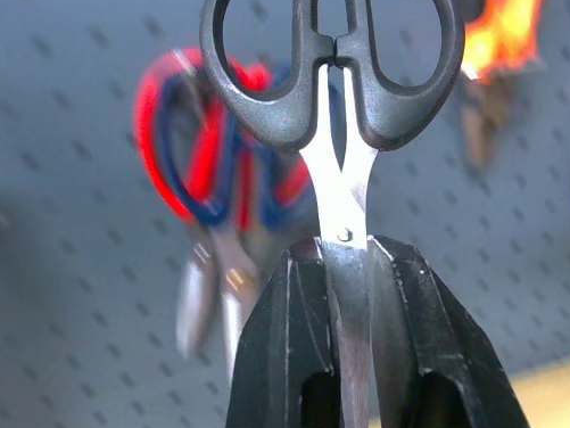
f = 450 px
> What depth would a depth sensor at the camera report for the small black-handled scissors at x=331, y=43? Answer in cm.
Somewhere near 10.7 centimeters.
> What's the distance from my viewpoint to point x=14, y=243? Answer in cm.
The camera is 23.3 centimeters from point x=14, y=243.
> Which one is closer up, point x=124, y=384 or point x=300, y=321?
Should be point x=300, y=321.
> Estimate the distance from the camera to point x=397, y=59. Answer in cm.
About 22.8 centimeters from the camera.
> How far away from the viewer does point x=266, y=66 sit? Answer in cm.
Approximately 21.4 centimeters.
> Need the camera-distance difference: point x=567, y=324 minus point x=188, y=79. Answer in cm.
Just about 13.5 centimeters.
